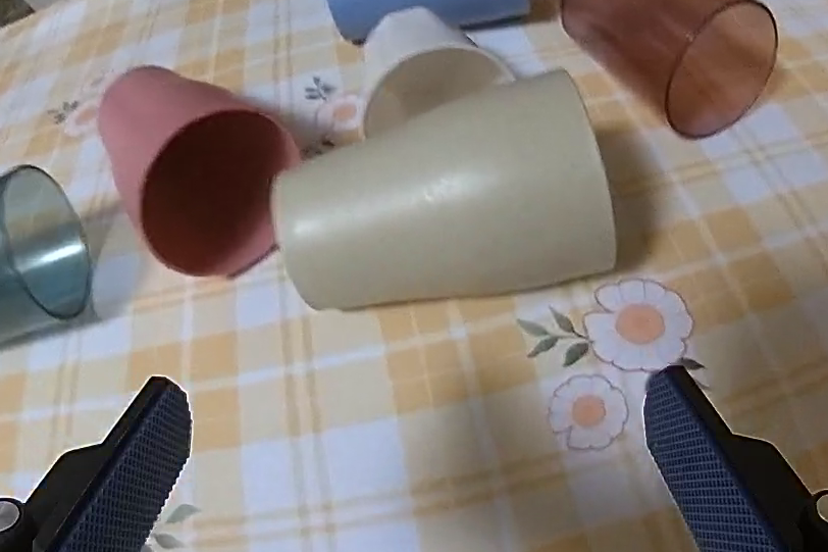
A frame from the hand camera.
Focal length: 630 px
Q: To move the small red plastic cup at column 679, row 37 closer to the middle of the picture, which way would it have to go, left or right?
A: left
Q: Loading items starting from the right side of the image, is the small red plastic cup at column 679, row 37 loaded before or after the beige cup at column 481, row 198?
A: before
